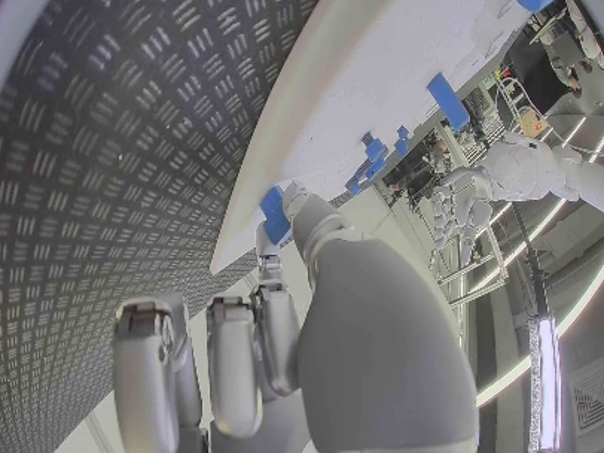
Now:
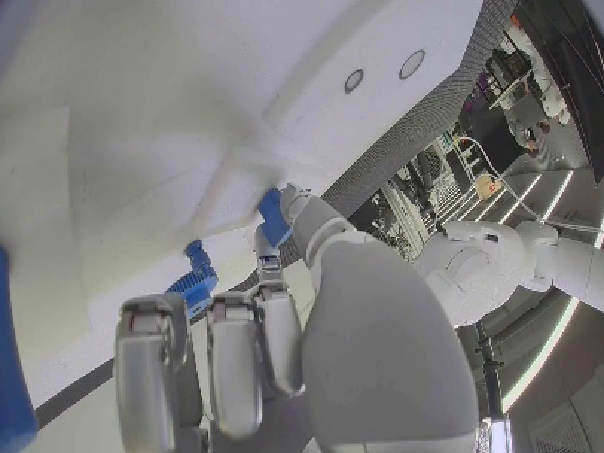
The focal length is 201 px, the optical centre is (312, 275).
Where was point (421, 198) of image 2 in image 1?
[475, 128]
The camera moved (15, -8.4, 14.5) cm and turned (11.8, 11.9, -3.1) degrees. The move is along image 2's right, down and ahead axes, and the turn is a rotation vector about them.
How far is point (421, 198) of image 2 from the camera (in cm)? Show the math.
Same point in image 1: (475, 128)
Lens distortion: too large to triangulate
Depth by eye ≈ 64.4 cm
